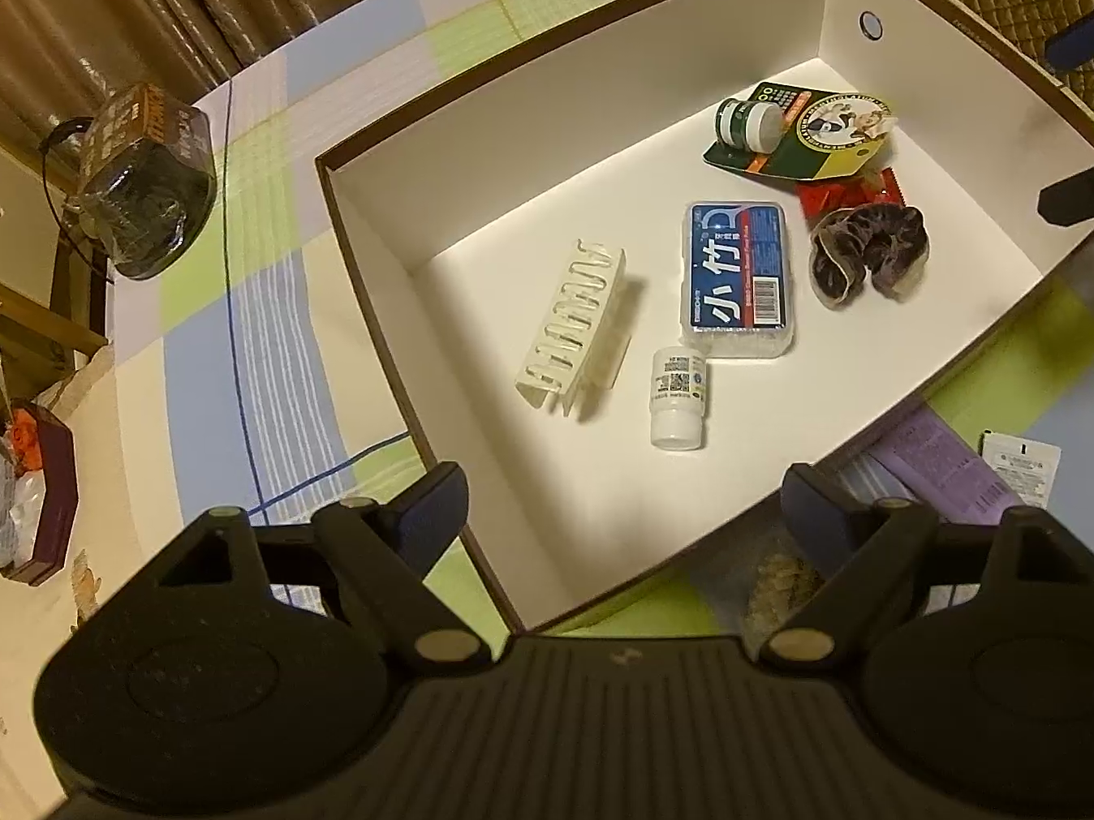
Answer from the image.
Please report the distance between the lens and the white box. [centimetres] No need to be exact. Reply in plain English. Around 35 centimetres.
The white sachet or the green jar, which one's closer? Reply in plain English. The white sachet is in front.
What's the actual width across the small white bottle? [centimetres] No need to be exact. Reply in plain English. About 3 centimetres across.
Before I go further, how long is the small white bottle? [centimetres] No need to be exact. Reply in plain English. 5 centimetres.
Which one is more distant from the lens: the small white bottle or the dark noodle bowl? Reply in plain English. Farther: the dark noodle bowl
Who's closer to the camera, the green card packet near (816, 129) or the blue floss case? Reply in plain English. Pretty sure it's the blue floss case.
